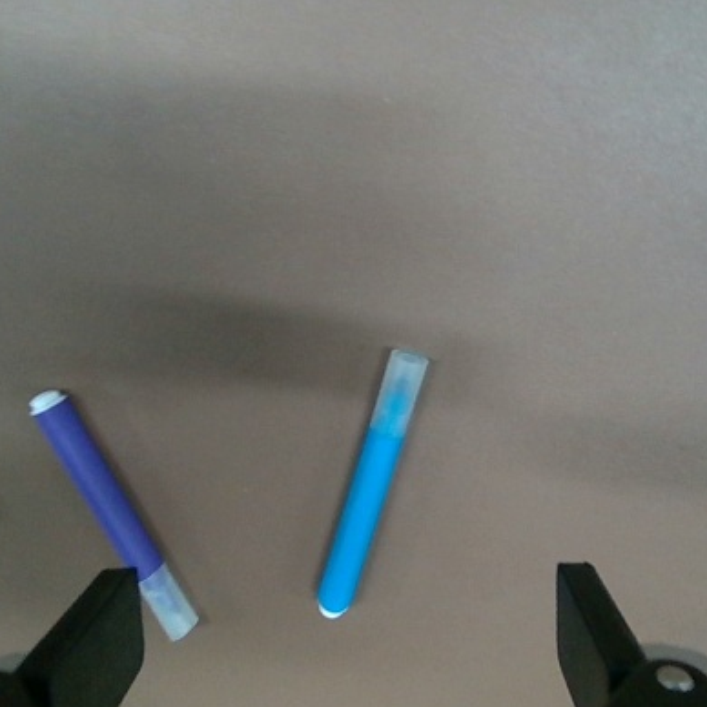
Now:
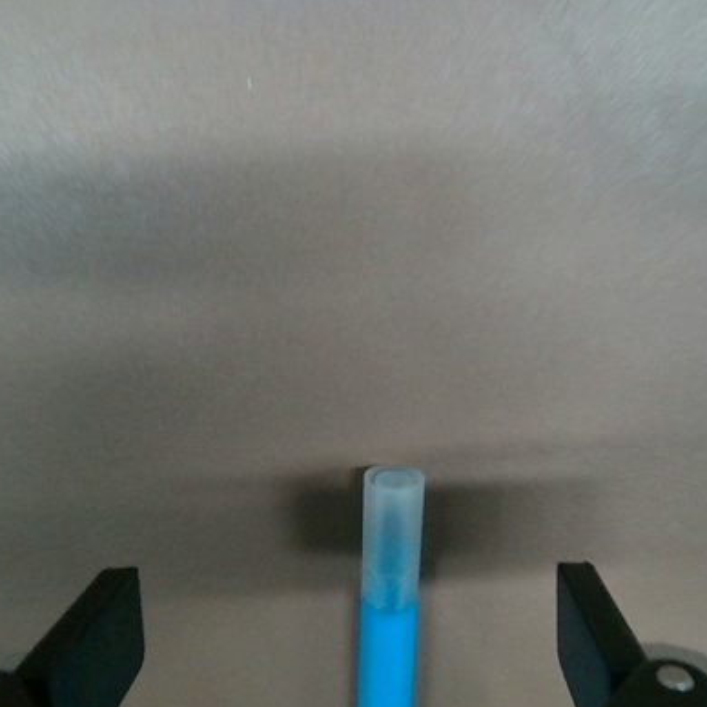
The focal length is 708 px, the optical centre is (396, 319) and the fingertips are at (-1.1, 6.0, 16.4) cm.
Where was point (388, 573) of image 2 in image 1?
[392, 413]
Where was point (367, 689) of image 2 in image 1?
[360, 484]
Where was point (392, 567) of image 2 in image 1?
[396, 409]
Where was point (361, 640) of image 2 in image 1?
[363, 453]
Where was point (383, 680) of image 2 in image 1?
[372, 480]
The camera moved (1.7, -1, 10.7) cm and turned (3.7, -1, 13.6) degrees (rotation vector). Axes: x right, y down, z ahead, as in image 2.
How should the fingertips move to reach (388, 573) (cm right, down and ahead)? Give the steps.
In image 1: (392, 413)
Lens distortion: small
Corrected for the turn = (392, 413) rotated by (-3.7, 1, -13.6) degrees = (432, 456)
Shift in y = 456 − 573 = -117 px
Pixels from centre = 456 − 319 = 137 px
Depth = (focal length × move down − pixels from centre × move ahead) ÷ shift = (708 × (-1) − 137 × 10.7) ÷ (-117) = (-708 − 1465.9) ÷ (-117) = -2173.9 ÷ (-117) = 18.6 cm
Right of the camera = (x − centre x) × depth ÷ focal length = (388 − 396) × 18.6 ÷ 708 = -0.2 cm
Down from the camera = (y − centre y) × depth ÷ focal length = (573 − 319) × 18.6 ÷ 708 = 6.7 cm
Offset = (right, down, depth) − fingertips = (-0.2, 6.7, 18.6) − (-1.1, 6.0, 16.4) = (0.9, 0.7, 2.2) cm
Between the fingers? no
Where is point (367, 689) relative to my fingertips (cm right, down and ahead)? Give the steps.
In image 1: (360, 484)
Lens distortion: small
Corrected for the turn = (360, 484) rotated by (-3.7, 1, -13.6) degrees = (418, 535)
Shift in y = 535 − 689 = -154 px
Pixels from centre = 535 − 319 = 216 px
Depth = (focal length × move down − pixels from centre × move ahead) ÷ shift = (708 × (-1) − 216 × 10.7) ÷ (-154) = (-708 − 2311.2) ÷ (-154) = -3019.2 ÷ (-154) = 19.6 cm
Right of the camera = (x − centre x) × depth ÷ focal length = (367 − 396) × 19.6 ÷ 708 = -0.8 cm
Down from the camera = (y − centre y) × depth ÷ focal length = (689 − 319) × 19.6 ÷ 708 = 10.2 cm
Offset = (right, down, depth) − fingertips = (-0.8, 10.2, 19.6) − (-1.1, 6.0, 16.4) = (0.3, 4.2, 3.2) cm
Between the fingers? no
